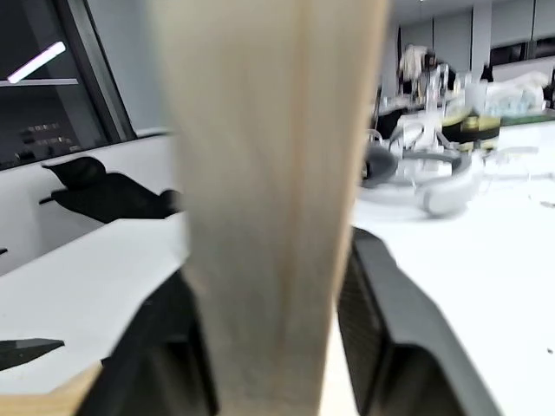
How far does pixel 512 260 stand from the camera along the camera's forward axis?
312 mm

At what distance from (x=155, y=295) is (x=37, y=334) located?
440 millimetres

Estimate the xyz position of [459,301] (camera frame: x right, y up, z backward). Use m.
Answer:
(0.181, -0.084, -0.271)

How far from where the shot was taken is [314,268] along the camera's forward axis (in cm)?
5.8

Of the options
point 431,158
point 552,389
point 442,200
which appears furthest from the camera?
point 431,158

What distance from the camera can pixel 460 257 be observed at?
33.5 cm

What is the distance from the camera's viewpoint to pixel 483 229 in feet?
1.262

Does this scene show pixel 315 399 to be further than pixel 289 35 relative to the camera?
Yes

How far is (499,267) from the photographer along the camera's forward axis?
30.4 cm

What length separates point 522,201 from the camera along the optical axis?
43.9cm

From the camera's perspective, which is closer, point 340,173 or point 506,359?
point 340,173

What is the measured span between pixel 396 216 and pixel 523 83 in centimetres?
132.0

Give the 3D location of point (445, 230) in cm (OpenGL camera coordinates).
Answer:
(24.7, -1.6, -40.2)

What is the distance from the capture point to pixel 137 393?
48 millimetres

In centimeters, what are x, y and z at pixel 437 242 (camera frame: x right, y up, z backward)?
(22.0, -3.2, -37.6)

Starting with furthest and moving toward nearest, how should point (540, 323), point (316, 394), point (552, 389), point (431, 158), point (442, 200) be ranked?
point (431, 158) > point (442, 200) > point (540, 323) > point (552, 389) > point (316, 394)

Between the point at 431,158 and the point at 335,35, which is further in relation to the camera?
the point at 431,158

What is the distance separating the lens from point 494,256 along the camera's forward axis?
323 mm

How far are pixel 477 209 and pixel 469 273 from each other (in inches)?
7.72

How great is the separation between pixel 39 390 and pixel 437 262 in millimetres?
466

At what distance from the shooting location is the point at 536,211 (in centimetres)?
40.3

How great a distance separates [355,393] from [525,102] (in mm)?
1696

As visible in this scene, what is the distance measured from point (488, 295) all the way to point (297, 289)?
0.302m
